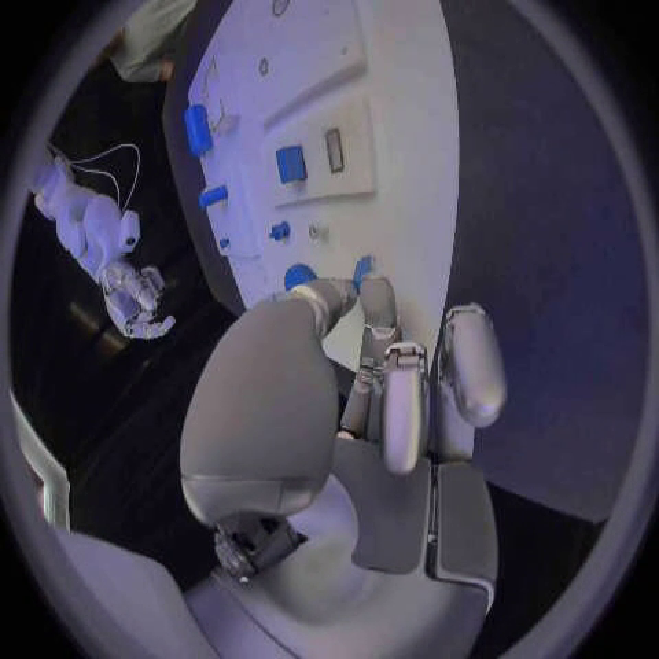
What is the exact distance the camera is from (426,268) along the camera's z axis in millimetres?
115

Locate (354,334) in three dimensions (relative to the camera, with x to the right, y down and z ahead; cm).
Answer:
(2.5, 0.3, 19.7)

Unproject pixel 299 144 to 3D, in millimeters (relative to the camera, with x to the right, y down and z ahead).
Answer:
(-24, -116, 116)

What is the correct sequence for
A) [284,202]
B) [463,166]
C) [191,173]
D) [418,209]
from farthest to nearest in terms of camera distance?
1. [191,173]
2. [284,202]
3. [418,209]
4. [463,166]

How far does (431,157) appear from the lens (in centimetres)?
7.9

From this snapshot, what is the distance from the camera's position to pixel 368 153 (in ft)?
0.309

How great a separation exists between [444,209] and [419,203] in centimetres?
1.6

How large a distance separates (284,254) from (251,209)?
0.206 feet

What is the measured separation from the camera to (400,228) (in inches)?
4.46

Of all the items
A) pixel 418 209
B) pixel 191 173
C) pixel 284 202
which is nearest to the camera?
pixel 418 209

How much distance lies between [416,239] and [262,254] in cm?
19.7

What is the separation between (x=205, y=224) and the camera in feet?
1.080

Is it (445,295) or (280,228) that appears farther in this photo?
(280,228)

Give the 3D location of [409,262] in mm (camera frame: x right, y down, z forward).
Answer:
(56, -38, 121)

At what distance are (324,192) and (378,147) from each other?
1.92 inches

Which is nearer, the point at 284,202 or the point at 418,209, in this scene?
the point at 418,209

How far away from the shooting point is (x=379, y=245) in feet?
0.423

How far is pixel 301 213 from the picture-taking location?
0.160 m

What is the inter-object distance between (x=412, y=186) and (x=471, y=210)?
37mm

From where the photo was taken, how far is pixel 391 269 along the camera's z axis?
0.133 m

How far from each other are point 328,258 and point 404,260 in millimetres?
72

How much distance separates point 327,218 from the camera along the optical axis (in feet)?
0.478

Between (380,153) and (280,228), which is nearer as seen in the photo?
(380,153)
